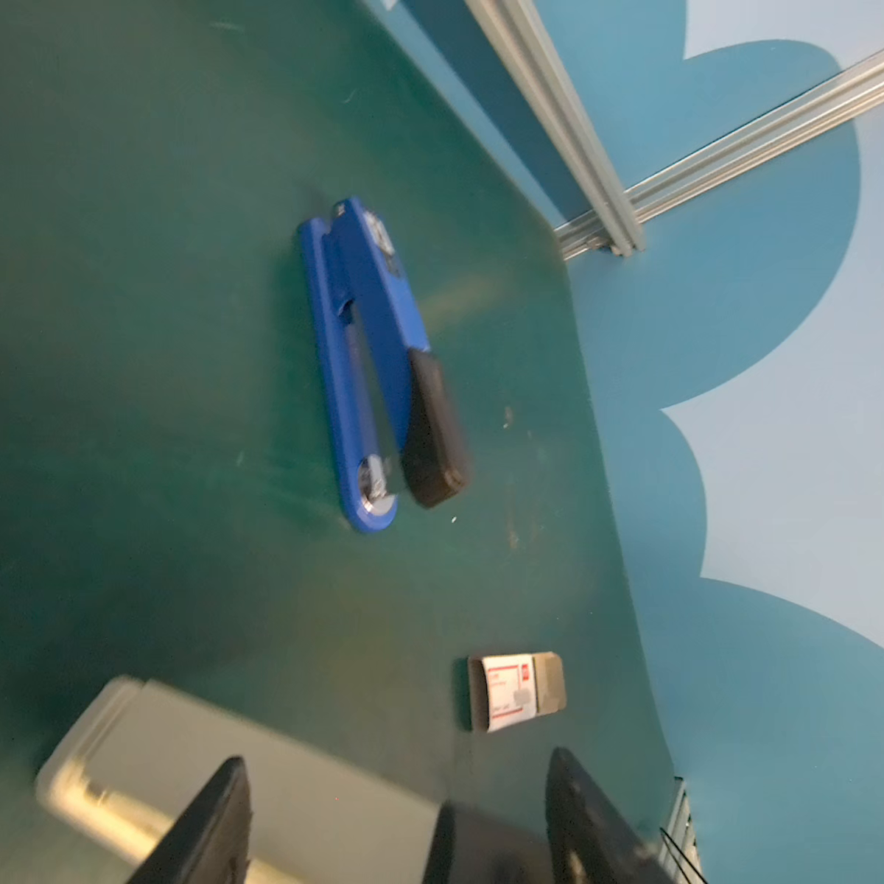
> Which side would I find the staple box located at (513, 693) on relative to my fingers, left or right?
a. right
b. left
a
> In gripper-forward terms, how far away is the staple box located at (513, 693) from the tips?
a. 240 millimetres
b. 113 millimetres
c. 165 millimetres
c
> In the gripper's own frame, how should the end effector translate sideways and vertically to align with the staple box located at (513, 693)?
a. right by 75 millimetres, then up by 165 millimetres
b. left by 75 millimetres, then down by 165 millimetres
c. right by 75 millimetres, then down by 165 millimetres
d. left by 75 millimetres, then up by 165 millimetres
c
